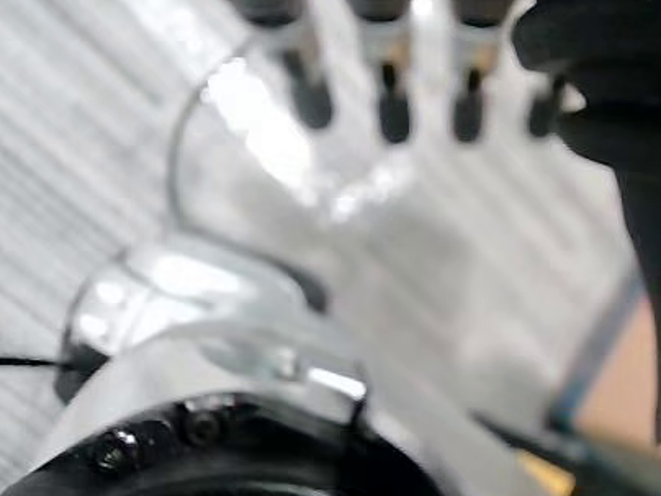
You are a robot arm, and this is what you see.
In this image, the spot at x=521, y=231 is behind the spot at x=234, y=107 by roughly 4 in.
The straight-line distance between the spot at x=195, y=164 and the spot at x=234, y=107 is 3 in.
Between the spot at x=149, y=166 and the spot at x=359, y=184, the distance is 9 in.
